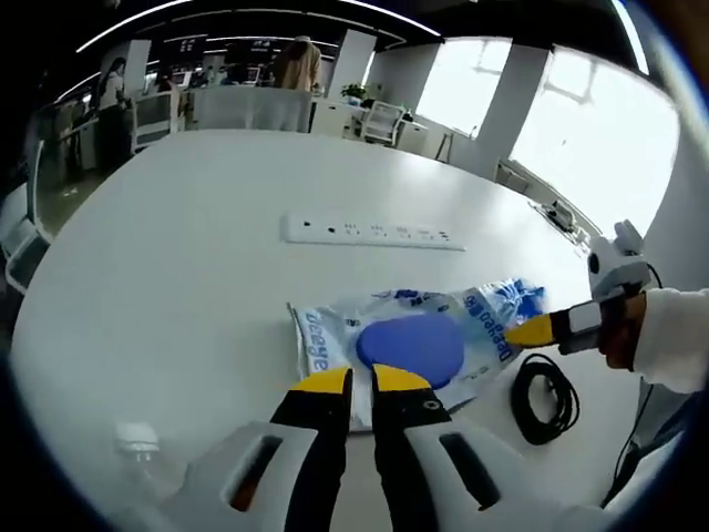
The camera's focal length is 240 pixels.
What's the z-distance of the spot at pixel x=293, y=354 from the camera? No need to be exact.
0.17 metres.
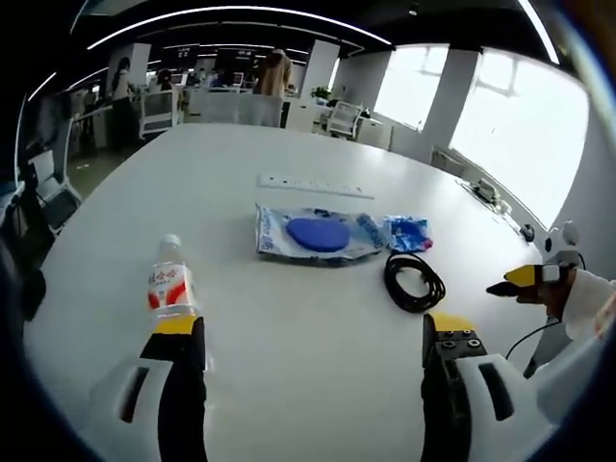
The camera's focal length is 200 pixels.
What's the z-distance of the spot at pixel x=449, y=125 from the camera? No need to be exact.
2.07 metres.
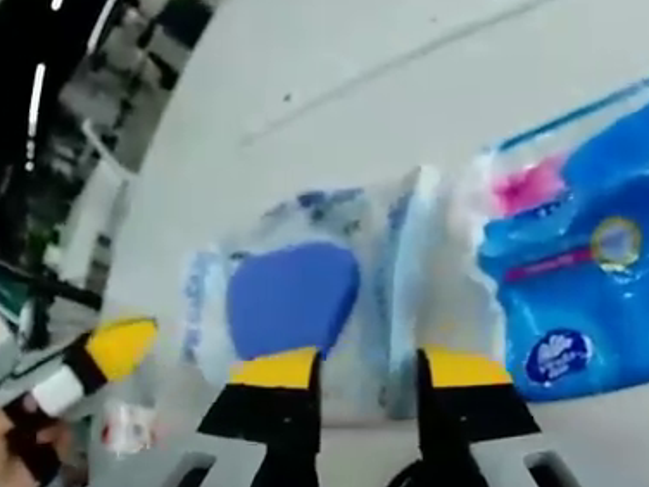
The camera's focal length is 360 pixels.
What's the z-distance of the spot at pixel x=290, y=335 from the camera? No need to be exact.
0.19 metres.
